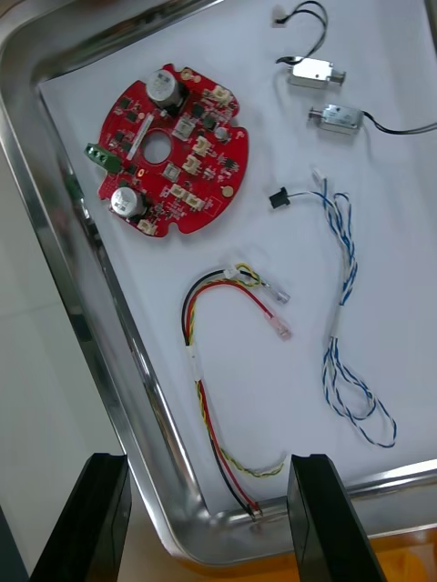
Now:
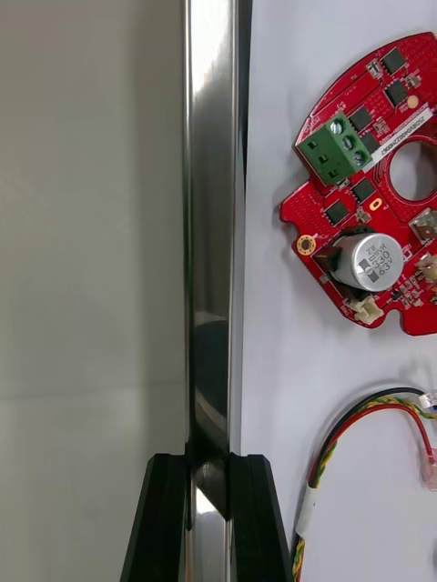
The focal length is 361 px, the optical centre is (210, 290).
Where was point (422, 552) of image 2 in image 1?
[393, 386]
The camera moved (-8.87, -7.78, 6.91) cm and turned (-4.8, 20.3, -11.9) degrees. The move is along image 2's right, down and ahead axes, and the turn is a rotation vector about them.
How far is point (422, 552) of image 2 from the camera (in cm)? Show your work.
Match in image 1: (393, 386)
Lens distortion: small
Corrected for the turn = (393, 386) rotated by (4.8, -20.3, 11.9) degrees = (233, 366)
Disparity in x = 233 - 422 = -189 px
Pixels from centre = 233 - 210 = 23 px
Depth = (focal length * move right - pixels from centre * move ahead) / disparity = (361 * (-8.87) - 23 * 6.91) / (-189) = (-3202.07 - 158.93) / (-189) = -3361 / (-189) = 17.8 cm
